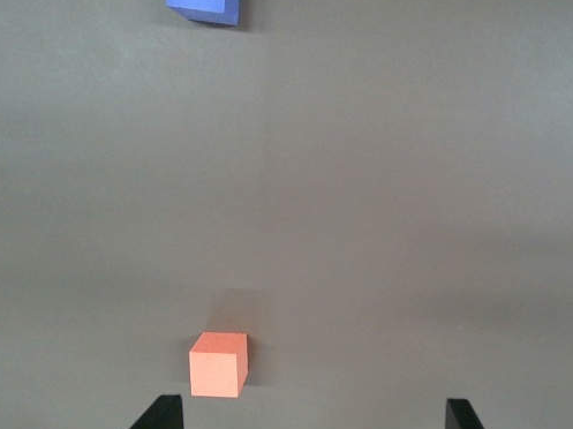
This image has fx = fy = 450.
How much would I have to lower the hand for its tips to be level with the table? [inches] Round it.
16 inches
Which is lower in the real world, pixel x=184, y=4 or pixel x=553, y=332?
Pixel x=553, y=332
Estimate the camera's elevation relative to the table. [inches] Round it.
22 inches
